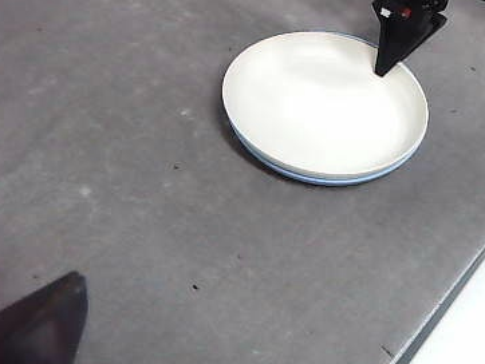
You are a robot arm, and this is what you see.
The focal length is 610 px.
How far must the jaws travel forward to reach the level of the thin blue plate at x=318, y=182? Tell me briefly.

Roughly 40.3 cm.

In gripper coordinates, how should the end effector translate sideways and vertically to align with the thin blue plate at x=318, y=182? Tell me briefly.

You'd move 0.2 cm right and 16.1 cm down.

